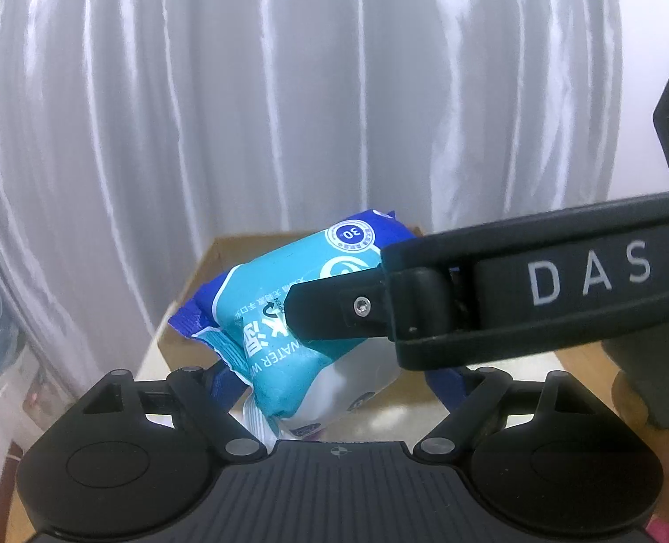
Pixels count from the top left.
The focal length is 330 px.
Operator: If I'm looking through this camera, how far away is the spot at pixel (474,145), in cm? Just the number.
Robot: 54.7
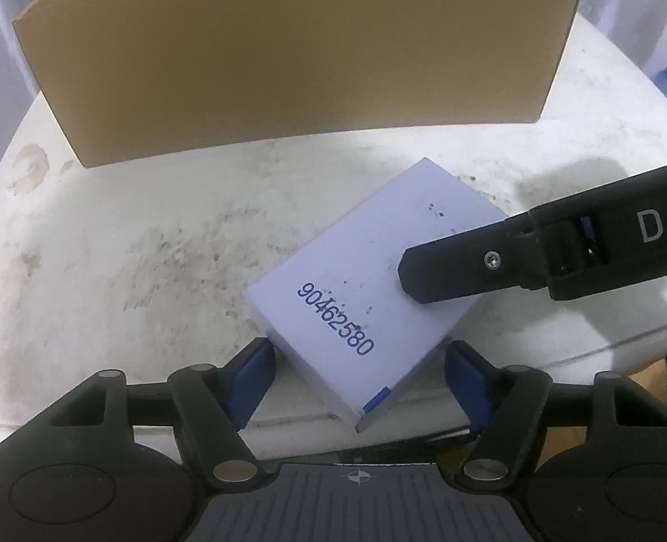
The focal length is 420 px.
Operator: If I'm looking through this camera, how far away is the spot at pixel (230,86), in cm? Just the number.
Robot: 21.8
